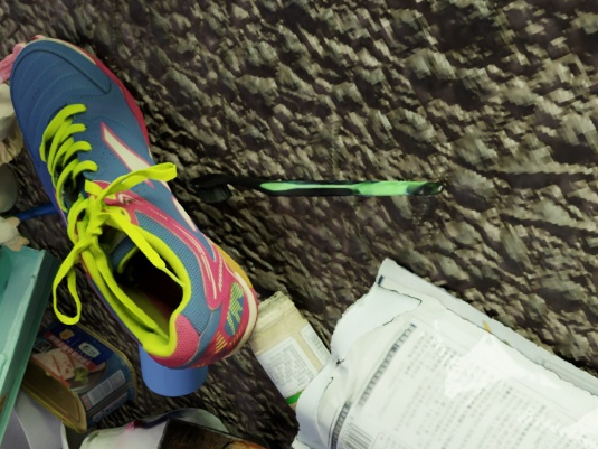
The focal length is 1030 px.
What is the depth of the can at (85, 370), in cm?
85.7
